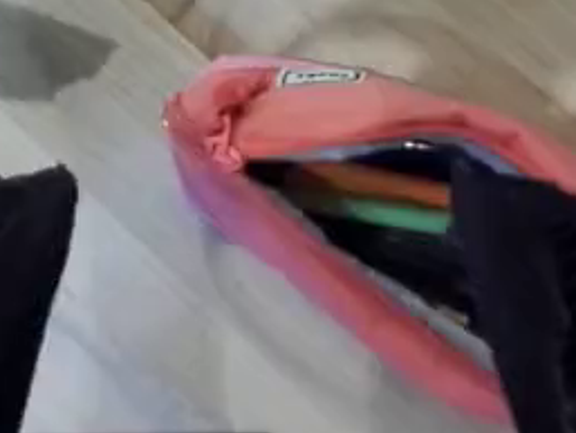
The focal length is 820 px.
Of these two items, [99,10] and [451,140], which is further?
[99,10]

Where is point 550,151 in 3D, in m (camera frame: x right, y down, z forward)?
(0.098, -0.025, 0.311)

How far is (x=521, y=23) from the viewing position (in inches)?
14.50

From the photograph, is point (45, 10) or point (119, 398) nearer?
point (45, 10)

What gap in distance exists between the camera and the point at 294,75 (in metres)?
0.348

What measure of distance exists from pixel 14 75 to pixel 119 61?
0.183 feet

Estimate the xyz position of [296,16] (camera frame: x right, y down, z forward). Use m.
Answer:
(0.004, -0.094, 0.380)

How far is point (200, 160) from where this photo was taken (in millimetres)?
311

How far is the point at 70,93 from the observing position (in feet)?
1.318

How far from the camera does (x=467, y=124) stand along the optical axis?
30.1 centimetres

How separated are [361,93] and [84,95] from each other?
0.152 meters

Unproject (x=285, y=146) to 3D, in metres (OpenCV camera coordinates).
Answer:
(-0.001, -0.026, 0.298)

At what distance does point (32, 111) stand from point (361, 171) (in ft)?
0.567

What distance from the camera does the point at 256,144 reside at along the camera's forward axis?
0.981 feet

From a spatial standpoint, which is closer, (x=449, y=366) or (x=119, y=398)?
(x=449, y=366)

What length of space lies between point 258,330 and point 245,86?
13.4 centimetres

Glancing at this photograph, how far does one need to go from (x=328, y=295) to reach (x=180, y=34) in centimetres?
15.2

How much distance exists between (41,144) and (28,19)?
6.3 centimetres

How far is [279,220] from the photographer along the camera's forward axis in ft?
1.005

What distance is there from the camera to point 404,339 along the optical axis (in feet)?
1.045

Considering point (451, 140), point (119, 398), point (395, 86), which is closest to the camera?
point (451, 140)

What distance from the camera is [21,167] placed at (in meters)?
0.413

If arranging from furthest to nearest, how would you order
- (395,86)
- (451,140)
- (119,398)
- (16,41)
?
(119,398) > (16,41) > (395,86) > (451,140)
